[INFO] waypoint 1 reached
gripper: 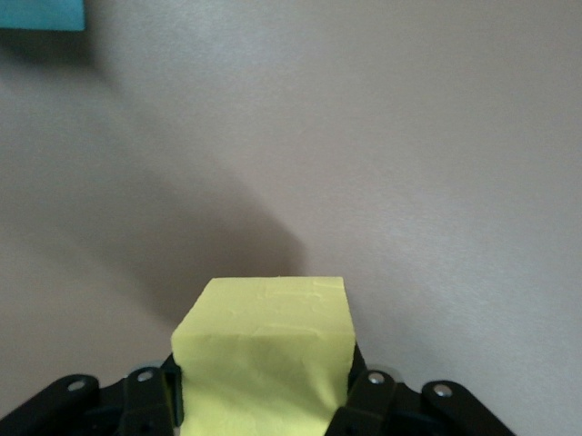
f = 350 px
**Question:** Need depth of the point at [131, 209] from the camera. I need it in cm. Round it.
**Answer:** 20 centimeters.

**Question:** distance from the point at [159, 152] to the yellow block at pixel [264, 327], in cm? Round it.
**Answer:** 12 centimeters.

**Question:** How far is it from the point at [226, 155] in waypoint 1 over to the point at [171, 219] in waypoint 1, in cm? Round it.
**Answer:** 5 centimeters.

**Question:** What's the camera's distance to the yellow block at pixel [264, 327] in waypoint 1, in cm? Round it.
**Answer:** 12 centimeters.

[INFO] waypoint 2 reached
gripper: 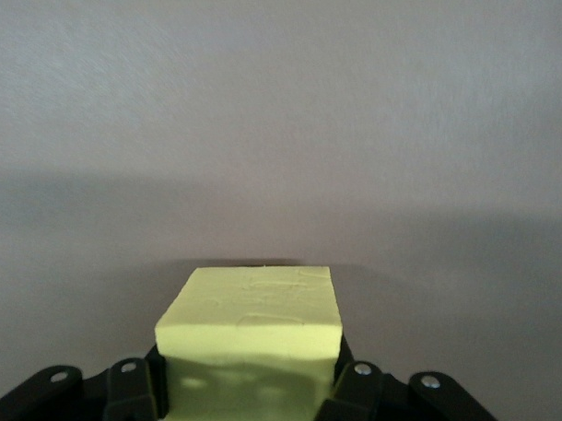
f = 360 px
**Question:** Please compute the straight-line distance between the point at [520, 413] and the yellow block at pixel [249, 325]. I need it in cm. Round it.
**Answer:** 20 centimeters.

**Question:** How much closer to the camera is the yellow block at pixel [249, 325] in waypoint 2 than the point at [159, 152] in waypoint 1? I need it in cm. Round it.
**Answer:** 8 centimeters.

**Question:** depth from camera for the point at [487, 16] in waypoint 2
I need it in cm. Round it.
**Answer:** 18 centimeters.

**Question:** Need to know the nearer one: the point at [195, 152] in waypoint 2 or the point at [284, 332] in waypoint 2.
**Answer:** The point at [284, 332] in waypoint 2.

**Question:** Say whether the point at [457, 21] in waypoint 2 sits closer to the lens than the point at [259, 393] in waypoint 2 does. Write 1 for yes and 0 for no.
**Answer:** 0

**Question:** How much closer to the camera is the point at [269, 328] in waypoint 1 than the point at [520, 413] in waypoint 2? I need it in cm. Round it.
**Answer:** 9 centimeters.

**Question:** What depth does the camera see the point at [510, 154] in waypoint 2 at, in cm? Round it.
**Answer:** 19 centimeters.

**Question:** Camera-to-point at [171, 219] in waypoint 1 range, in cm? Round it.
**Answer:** 20 centimeters.

